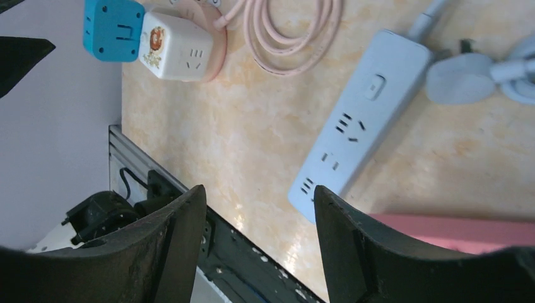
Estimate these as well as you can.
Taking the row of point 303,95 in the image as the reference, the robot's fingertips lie below it.
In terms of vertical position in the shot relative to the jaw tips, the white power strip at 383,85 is further up.
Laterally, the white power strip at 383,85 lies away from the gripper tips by 89 millimetres to the right.
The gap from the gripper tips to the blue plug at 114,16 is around 245 millimetres.
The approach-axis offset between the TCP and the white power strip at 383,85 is 85 millimetres.
